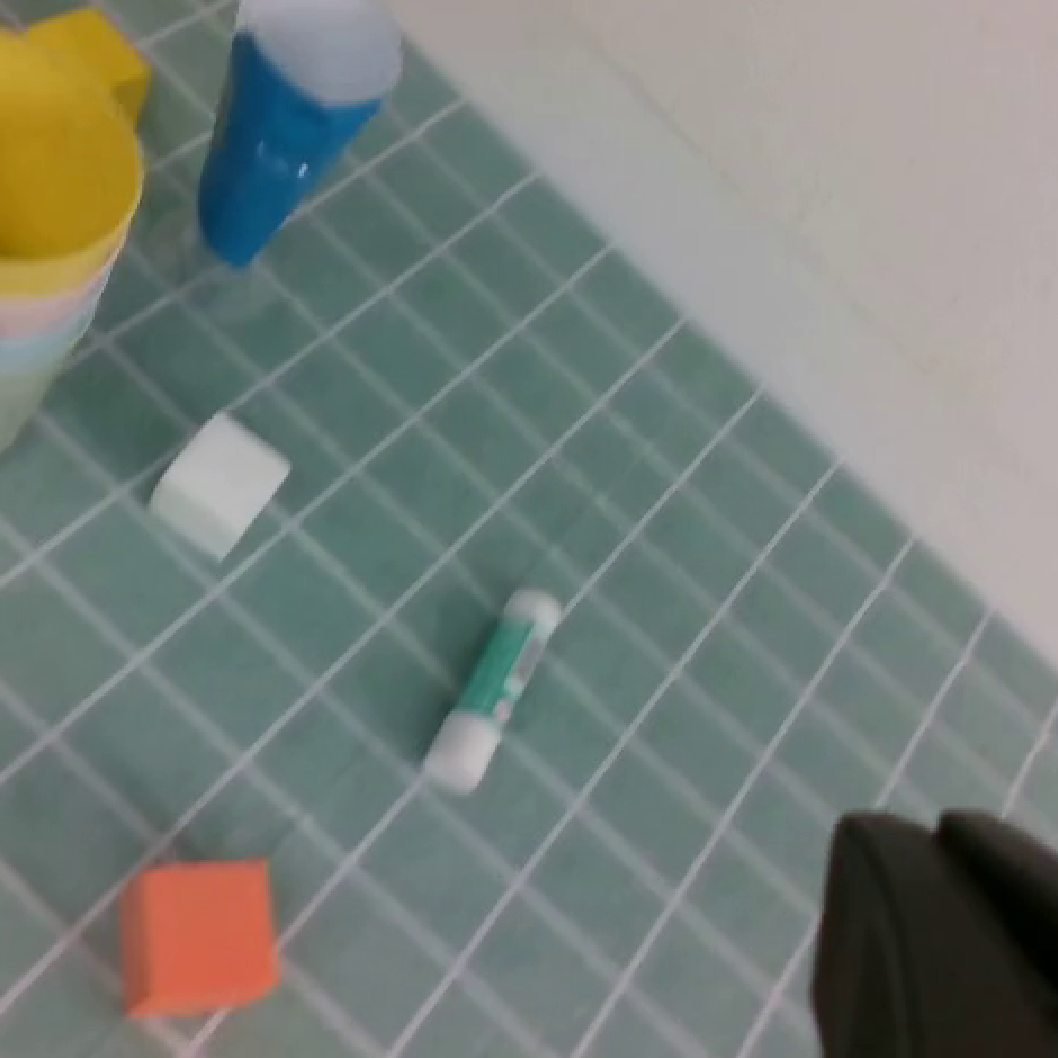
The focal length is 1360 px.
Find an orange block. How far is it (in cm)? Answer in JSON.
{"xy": [196, 921], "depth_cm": 38.5}
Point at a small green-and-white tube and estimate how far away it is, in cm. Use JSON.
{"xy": [467, 741], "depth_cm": 47.3}
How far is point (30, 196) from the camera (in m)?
0.405
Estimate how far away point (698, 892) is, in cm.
50.9
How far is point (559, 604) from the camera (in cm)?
54.5
